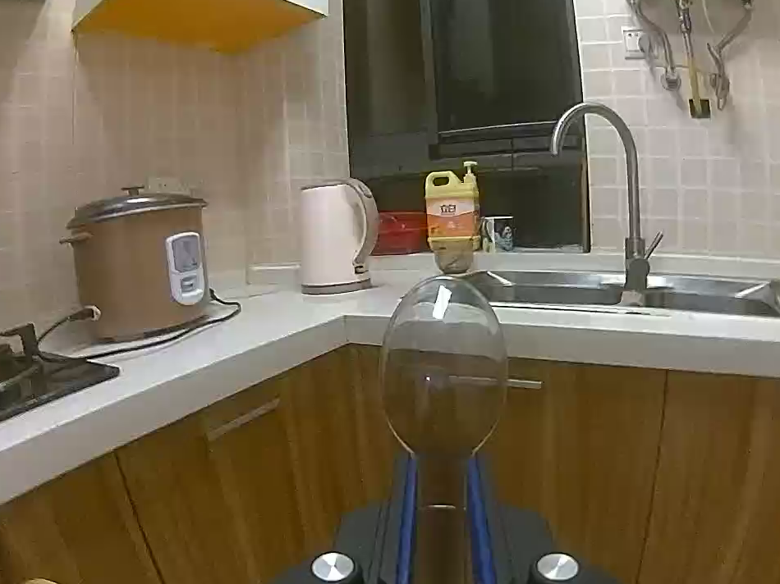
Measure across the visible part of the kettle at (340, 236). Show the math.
Actual span ≈ 17.2 cm
Edge pixels: (300, 236), (377, 236)
Apparent span = 377 − 300 = 77 px
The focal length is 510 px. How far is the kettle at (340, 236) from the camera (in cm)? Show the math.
Distance = focal length × actual span ÷ apparent span = 510 × 17.2 ÷ 77 = 113.9 cm
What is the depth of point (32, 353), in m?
0.603
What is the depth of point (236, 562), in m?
0.660
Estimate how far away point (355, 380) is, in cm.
87.8
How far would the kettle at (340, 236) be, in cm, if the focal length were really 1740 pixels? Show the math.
Distance = focal length × actual span ÷ apparent span = 1740 × 17.2 ÷ 77 = 388.7 cm
